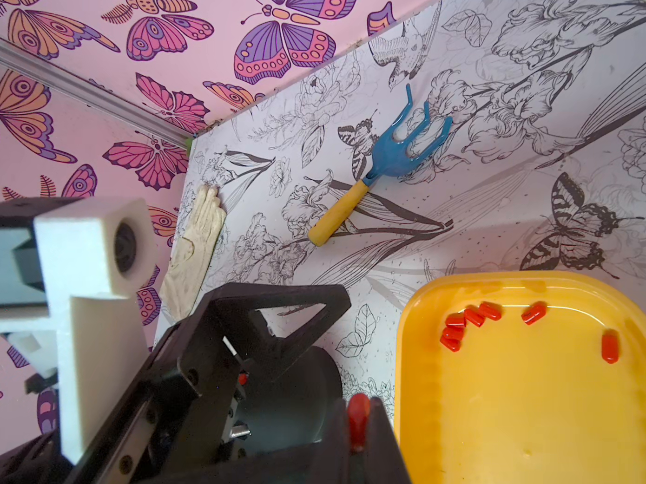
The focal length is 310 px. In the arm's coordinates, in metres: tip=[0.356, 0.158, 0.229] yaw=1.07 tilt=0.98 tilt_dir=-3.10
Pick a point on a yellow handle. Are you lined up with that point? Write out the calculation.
Yellow handle: at (334, 216)
Going straight down, the gripper lands at: (519, 377)
Gap right in the picture: about -0.185 m
Gap up in the picture: about 0.171 m
Picture right, in the arm's axes = (cos(yaw), sin(yaw)) = (cos(1.07), sin(1.07)) = (0.480, 0.877)
Picture up, in the arm's axes = (-sin(yaw), cos(yaw)) = (-0.877, 0.480)
Move = gap right * picture right + gap up * picture up = -0.185 * (0.480, 0.877) + 0.171 * (-0.877, 0.480) = (-0.239, -0.080) m
New position = tip + move = (0.356, 0.158) + (-0.239, -0.080) = (0.117, 0.078) m
Distance to move = sqrt((-0.239)^2 + (-0.080)^2) = 0.252 m
Lined up (within 0.02 m)? 0.252 >= 0.02, so no
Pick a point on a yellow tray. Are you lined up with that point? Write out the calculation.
Yellow tray: at (536, 431)
Going straight down, the gripper lands at: (519, 377)
Gap right in the picture: about 0.007 m
Gap up in the picture: about -0.036 m
Picture right, in the arm's axes = (cos(yaw), sin(yaw)) = (cos(1.07), sin(1.07)) = (0.480, 0.877)
Picture up, in the arm's axes = (-sin(yaw), cos(yaw)) = (-0.877, 0.480)
Move = gap right * picture right + gap up * picture up = 0.007 * (0.480, 0.877) + (-0.036) * (-0.877, 0.480) = (0.035, -0.011) m
New position = tip + move = (0.356, 0.158) + (0.035, -0.011) = (0.391, 0.147) m
Distance to move = sqrt(0.035^2 + (-0.011)^2) = 0.037 m
Lined up (within 0.02 m)? 0.037 >= 0.02, so no
